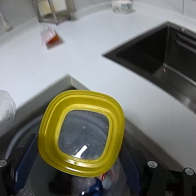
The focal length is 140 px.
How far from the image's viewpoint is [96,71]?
0.29 metres

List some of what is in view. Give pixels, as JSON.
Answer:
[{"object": "yellow-rimmed lid", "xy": [82, 133]}]

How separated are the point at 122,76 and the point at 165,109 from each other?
0.350 ft

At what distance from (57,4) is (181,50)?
55.0 cm

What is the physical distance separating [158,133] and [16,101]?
27.6 cm

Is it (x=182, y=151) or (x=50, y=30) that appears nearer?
(x=182, y=151)

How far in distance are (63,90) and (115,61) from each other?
137 mm

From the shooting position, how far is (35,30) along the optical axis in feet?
1.85

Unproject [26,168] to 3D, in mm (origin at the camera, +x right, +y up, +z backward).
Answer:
(-46, -47, -73)

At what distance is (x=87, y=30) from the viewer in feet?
1.49

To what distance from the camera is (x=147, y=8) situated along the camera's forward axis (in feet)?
1.87

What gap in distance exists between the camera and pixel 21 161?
0.07m

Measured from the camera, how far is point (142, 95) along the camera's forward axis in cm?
23.3

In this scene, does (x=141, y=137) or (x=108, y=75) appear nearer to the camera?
(x=141, y=137)

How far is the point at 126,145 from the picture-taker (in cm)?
9.7

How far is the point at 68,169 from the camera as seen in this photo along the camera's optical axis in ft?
0.32

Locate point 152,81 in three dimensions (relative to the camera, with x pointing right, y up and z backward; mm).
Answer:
(108, 32, -253)

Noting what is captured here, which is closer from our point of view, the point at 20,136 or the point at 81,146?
the point at 81,146
